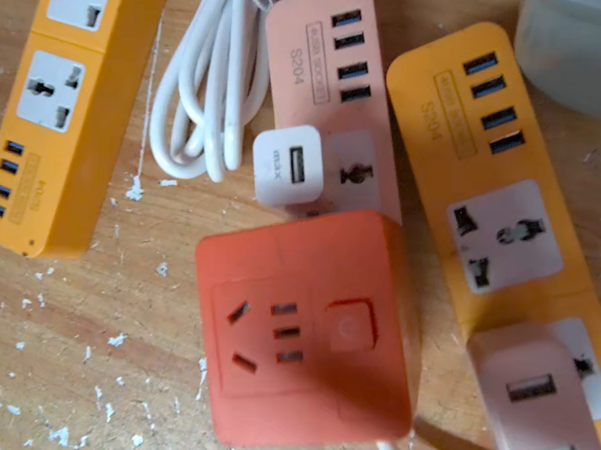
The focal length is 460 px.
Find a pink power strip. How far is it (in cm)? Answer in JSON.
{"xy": [321, 26], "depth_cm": 19.8}
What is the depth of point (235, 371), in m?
0.135
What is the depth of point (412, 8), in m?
0.220
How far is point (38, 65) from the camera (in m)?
0.236
